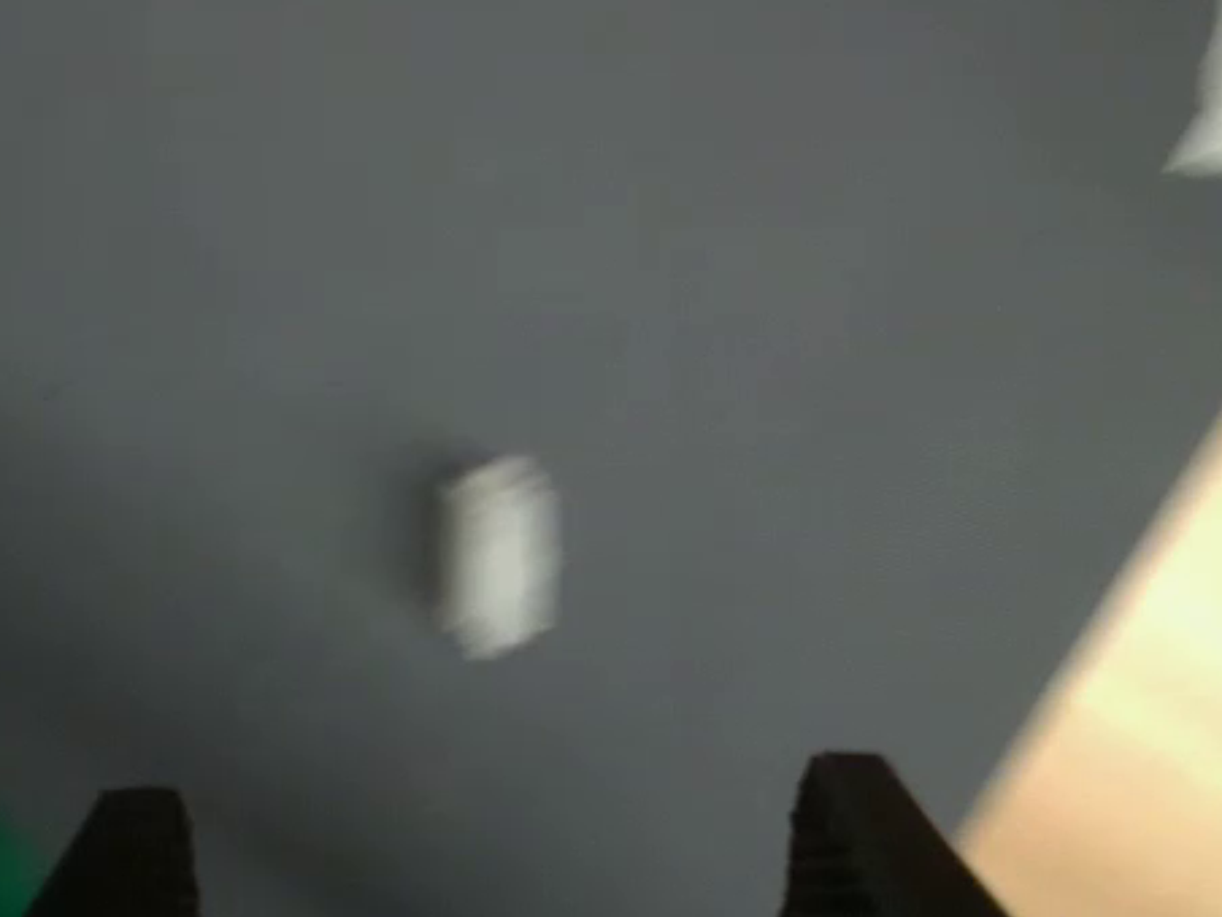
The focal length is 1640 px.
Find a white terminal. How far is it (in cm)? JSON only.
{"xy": [498, 509], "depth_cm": 26.6}
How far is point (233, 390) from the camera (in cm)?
27.3
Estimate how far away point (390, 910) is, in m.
0.143
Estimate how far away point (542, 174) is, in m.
0.275
